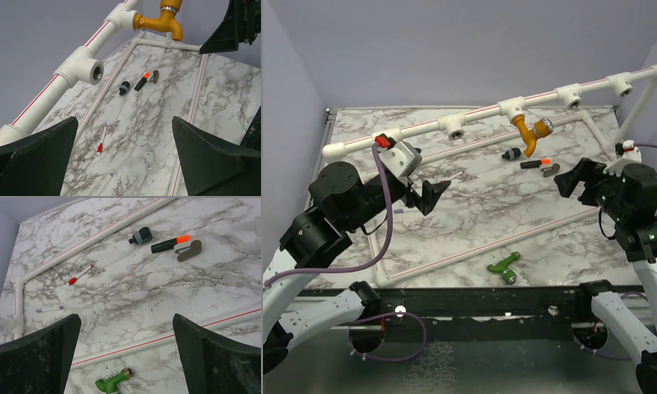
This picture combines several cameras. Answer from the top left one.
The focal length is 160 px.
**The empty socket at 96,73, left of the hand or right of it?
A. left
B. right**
A

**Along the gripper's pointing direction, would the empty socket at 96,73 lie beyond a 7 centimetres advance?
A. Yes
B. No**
A

